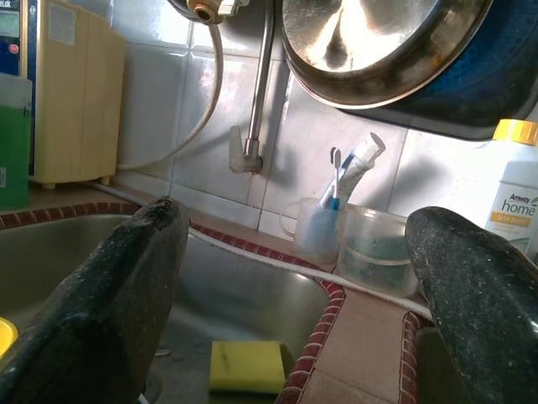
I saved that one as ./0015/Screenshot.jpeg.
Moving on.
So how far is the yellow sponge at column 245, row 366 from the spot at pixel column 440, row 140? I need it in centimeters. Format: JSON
{"value_cm": 40.8}

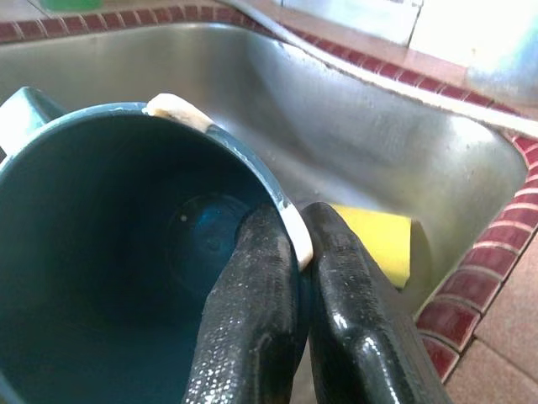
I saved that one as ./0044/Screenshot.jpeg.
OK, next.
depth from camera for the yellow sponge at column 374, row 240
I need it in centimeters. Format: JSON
{"value_cm": 31.3}

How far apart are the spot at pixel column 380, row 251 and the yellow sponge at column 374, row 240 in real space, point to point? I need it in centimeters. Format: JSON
{"value_cm": 1.3}

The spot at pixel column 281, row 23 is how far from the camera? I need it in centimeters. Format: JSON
{"value_cm": 38.2}

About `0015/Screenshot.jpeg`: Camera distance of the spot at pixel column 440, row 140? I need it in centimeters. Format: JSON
{"value_cm": 47.4}

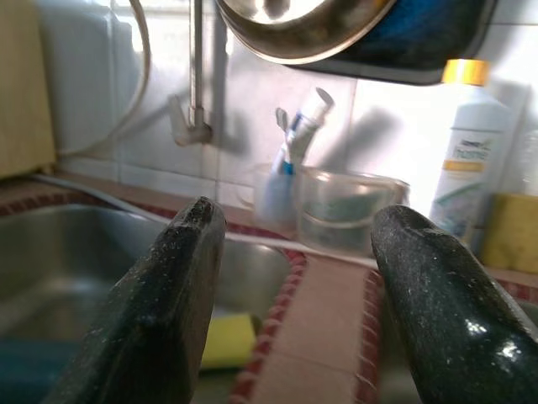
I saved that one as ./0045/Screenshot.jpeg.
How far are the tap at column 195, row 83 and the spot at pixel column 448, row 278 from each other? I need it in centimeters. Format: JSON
{"value_cm": 48.3}

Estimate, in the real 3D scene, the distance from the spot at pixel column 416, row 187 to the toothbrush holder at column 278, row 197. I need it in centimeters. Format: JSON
{"value_cm": 17.1}

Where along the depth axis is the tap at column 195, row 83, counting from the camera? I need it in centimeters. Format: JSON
{"value_cm": 48.9}

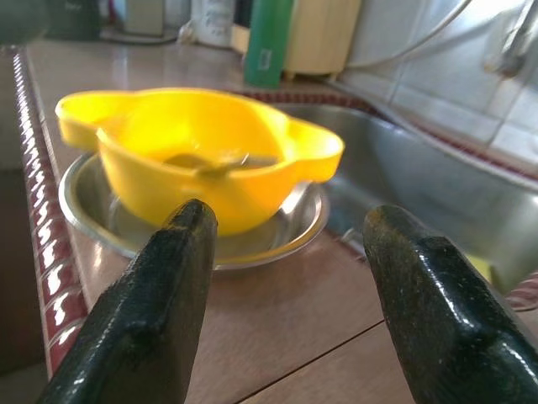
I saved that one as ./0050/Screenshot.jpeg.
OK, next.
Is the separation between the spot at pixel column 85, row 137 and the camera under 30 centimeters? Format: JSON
{"value": true}

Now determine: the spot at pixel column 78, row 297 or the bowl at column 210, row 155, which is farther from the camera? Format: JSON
{"value": "bowl at column 210, row 155"}

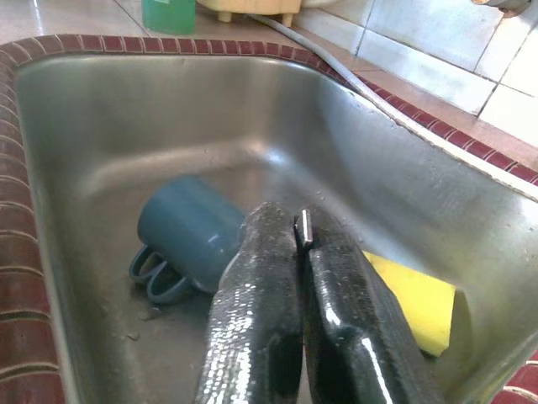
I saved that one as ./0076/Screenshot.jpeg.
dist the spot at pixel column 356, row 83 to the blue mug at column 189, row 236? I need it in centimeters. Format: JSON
{"value_cm": 24.8}

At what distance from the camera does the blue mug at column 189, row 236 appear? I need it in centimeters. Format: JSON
{"value_cm": 29.1}

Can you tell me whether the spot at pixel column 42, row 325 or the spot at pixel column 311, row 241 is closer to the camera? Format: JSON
{"value": "spot at pixel column 311, row 241"}

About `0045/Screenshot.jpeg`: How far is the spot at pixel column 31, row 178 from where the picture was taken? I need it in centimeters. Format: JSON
{"value_cm": 57.0}

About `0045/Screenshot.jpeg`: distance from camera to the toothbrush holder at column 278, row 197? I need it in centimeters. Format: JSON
{"value_cm": 45.4}

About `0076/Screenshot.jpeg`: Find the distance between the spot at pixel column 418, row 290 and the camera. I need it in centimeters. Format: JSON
{"value_cm": 31.7}

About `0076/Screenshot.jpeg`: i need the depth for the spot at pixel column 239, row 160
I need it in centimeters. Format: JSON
{"value_cm": 48.1}

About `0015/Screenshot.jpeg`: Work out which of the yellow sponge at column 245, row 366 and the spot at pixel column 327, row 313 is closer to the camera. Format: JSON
{"value": "spot at pixel column 327, row 313"}

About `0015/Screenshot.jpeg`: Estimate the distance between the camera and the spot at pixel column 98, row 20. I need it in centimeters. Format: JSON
{"value_cm": 55.1}

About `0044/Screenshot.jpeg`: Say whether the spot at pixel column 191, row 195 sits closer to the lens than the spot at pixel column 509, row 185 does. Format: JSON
{"value": true}

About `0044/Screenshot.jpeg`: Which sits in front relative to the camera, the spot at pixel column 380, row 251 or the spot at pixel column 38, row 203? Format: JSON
{"value": "spot at pixel column 38, row 203"}

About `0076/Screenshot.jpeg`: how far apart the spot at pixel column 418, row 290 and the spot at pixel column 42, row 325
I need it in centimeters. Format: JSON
{"value_cm": 30.1}

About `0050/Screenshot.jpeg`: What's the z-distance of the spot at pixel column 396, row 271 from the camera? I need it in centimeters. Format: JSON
{"value_cm": 7.9}

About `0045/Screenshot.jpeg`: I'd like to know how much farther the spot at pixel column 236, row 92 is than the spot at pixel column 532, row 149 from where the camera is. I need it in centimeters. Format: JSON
{"value_cm": 9.6}

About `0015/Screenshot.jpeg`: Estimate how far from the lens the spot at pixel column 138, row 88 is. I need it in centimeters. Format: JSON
{"value_cm": 65.1}

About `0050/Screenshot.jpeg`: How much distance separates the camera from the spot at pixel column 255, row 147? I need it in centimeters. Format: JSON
{"value_cm": 23.2}

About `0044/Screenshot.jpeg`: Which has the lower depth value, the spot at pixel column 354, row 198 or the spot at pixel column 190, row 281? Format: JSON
{"value": "spot at pixel column 190, row 281"}

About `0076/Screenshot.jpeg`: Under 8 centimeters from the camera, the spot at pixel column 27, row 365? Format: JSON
{"value": false}

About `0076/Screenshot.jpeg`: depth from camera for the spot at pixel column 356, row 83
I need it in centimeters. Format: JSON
{"value_cm": 37.8}

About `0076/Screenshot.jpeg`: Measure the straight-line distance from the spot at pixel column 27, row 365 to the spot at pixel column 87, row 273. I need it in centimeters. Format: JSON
{"value_cm": 23.0}

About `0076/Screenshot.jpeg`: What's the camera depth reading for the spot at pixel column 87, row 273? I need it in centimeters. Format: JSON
{"value_cm": 30.9}

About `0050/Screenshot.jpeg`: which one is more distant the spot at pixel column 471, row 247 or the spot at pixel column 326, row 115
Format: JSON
{"value": "spot at pixel column 326, row 115"}

